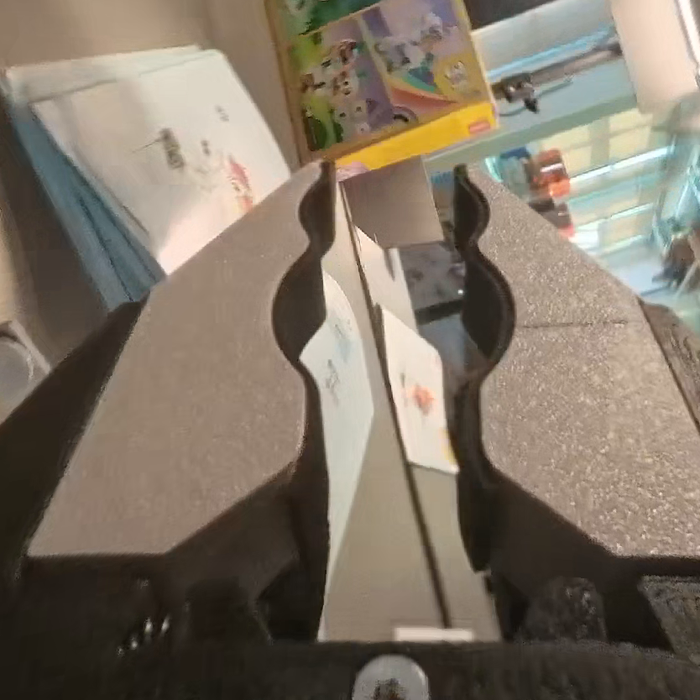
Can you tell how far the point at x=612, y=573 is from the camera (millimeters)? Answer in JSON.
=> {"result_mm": 66}
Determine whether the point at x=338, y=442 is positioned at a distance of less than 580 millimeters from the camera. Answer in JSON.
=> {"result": true}
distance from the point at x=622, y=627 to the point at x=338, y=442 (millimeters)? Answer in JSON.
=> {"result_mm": 284}
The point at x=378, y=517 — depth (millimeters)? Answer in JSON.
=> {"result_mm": 435}
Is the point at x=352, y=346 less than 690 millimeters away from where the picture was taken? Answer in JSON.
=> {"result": true}
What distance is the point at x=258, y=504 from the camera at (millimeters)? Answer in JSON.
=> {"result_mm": 73}
